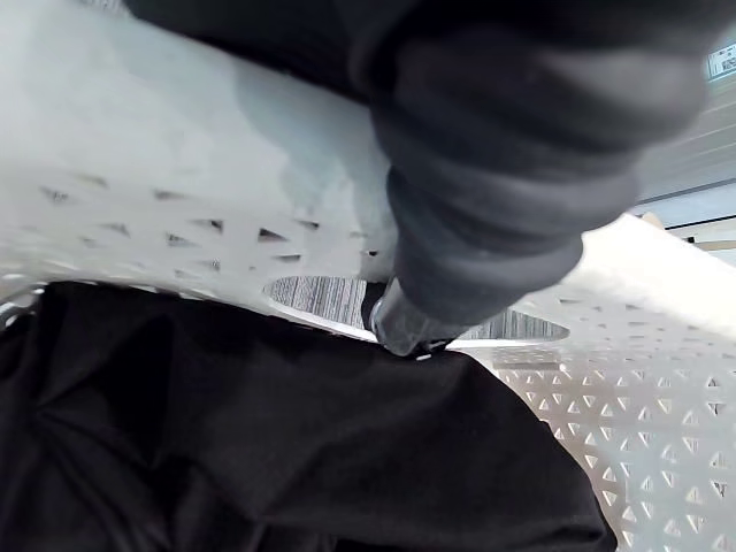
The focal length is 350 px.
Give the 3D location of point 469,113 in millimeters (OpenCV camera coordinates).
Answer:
(12, -22, 44)

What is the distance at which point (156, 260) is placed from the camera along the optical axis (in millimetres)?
103

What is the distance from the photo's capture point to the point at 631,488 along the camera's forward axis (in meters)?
0.168

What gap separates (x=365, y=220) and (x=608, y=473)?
19.2cm

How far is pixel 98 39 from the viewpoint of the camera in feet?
0.168

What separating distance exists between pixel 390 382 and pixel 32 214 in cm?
11.7

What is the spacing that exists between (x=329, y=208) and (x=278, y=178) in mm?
10

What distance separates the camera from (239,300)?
0.121 m

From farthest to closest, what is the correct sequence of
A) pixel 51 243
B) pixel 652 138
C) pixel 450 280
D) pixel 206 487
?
pixel 206 487 → pixel 51 243 → pixel 450 280 → pixel 652 138

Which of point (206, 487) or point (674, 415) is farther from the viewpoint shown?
point (674, 415)

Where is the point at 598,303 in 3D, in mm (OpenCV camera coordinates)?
(68, 5, 107)

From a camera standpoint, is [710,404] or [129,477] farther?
[710,404]

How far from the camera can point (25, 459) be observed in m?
0.126

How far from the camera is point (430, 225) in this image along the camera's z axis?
61mm

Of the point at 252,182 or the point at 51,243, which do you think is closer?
the point at 252,182

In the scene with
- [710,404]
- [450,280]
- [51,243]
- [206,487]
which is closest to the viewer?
[450,280]

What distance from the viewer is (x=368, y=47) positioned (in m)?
0.046

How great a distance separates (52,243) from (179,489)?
0.095 metres

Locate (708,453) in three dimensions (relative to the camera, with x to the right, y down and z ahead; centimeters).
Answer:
(14.8, 7.4, 15.4)

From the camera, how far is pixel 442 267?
0.065 m

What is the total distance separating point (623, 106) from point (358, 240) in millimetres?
50

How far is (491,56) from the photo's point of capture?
0.040 meters

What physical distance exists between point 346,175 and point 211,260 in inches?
2.17
